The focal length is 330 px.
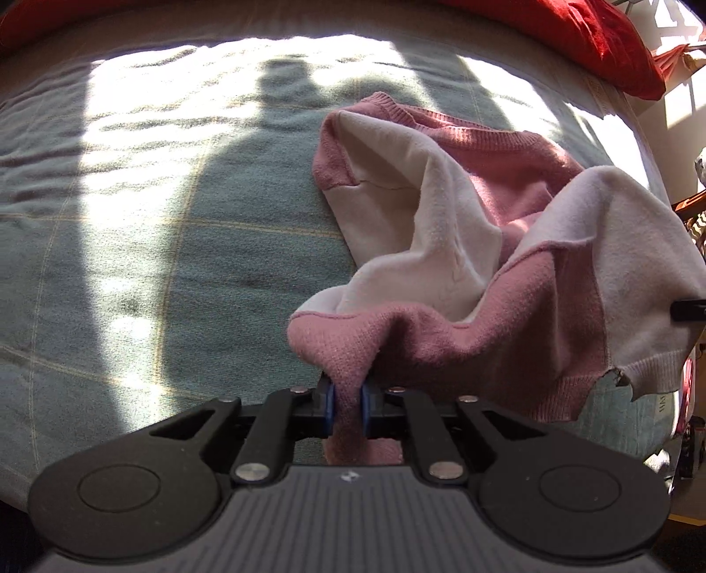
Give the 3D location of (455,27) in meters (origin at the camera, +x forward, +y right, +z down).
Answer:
(0.391, 0.179, -0.454)

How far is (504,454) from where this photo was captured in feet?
0.202

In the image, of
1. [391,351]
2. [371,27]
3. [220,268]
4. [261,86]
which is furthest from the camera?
[371,27]

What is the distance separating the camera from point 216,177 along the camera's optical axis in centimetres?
27.7

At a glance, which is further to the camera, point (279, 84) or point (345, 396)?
point (279, 84)

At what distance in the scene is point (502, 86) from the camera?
0.373 m

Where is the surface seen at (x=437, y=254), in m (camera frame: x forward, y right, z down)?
(0.195, 0.054, -0.026)

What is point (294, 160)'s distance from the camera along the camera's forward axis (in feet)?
0.959

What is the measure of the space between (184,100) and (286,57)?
0.136 m

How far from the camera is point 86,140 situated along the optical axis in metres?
0.259

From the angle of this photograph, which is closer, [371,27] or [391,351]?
[391,351]

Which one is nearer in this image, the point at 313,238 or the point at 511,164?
the point at 313,238

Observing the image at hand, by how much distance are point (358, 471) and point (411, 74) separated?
0.436m

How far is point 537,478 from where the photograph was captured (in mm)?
52

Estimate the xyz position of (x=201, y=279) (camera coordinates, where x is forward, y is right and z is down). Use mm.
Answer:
(257, -123, -15)

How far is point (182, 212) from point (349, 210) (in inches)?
5.96

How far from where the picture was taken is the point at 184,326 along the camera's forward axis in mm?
247

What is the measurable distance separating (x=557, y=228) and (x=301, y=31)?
417mm

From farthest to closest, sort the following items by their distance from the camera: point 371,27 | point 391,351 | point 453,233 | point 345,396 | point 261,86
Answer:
point 371,27, point 261,86, point 453,233, point 391,351, point 345,396

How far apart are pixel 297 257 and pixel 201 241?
0.283 ft

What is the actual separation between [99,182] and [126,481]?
1.112 ft

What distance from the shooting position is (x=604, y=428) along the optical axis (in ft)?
0.989

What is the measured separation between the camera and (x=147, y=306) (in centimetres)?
24.4
